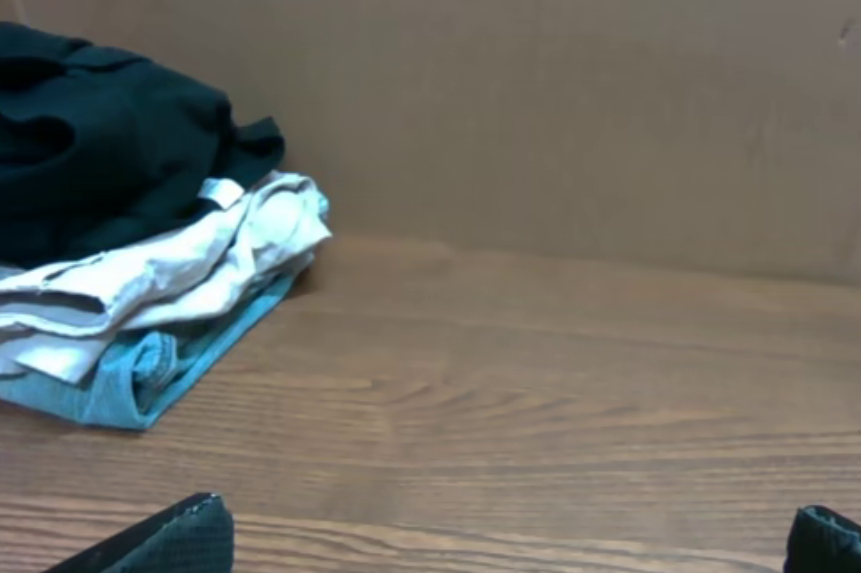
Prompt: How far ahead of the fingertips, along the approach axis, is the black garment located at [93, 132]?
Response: roughly 27 centimetres

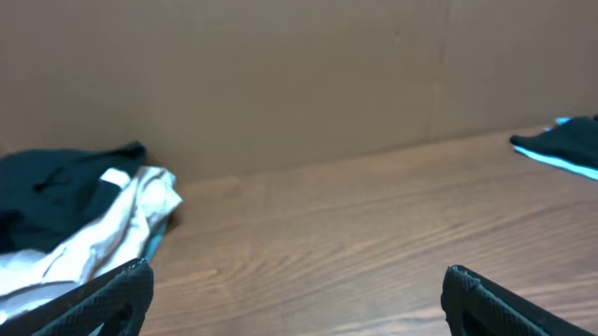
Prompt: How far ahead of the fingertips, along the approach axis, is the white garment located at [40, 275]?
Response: roughly 16 centimetres

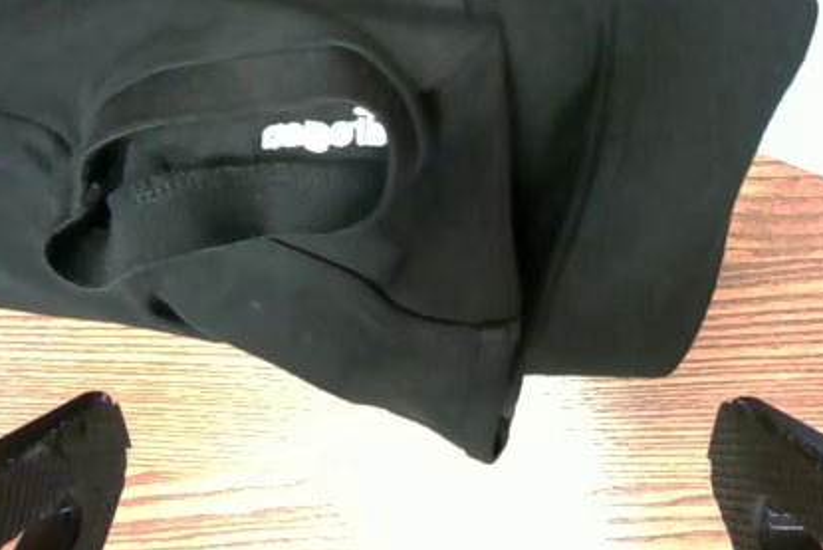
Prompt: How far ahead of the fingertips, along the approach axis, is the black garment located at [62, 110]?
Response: roughly 15 centimetres

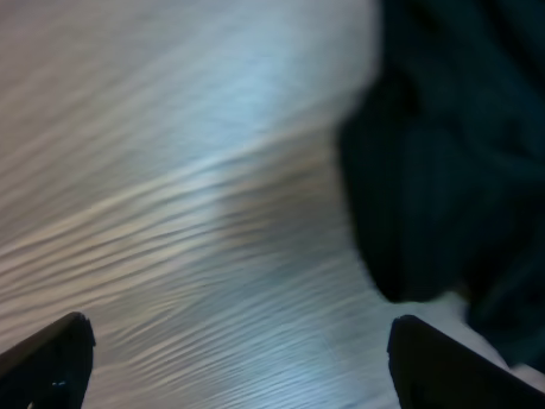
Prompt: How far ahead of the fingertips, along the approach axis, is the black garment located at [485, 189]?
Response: roughly 10 centimetres

